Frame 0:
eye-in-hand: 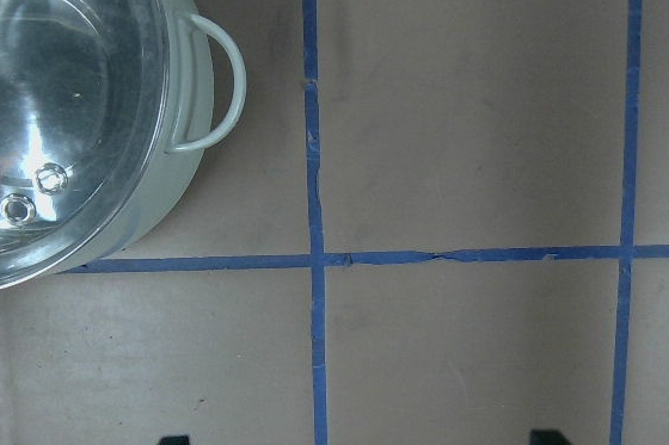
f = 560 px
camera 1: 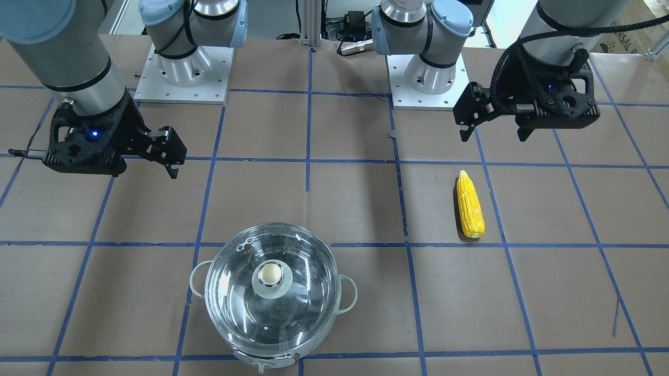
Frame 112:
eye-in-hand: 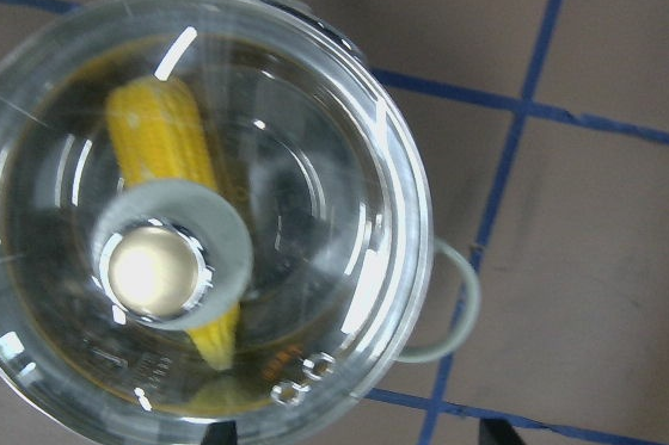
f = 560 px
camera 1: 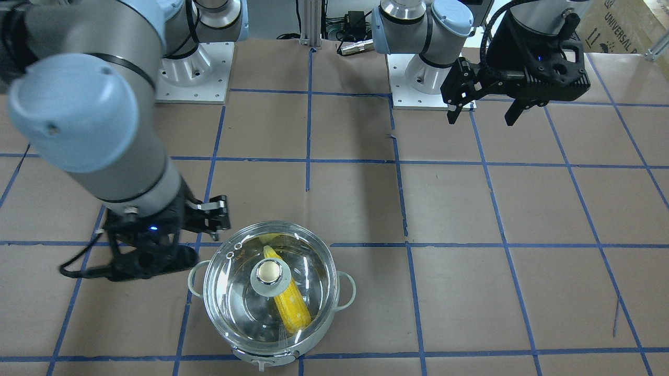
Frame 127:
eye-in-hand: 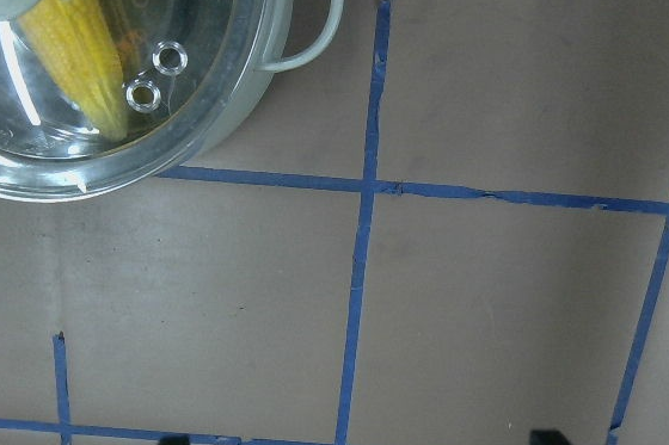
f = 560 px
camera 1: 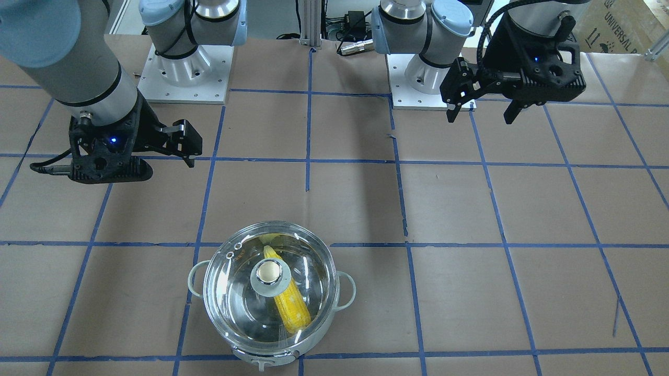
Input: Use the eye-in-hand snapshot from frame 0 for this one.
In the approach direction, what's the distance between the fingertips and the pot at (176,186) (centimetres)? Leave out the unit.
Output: 17.7
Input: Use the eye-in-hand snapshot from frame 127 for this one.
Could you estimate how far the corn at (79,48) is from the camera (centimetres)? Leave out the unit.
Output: 31.5
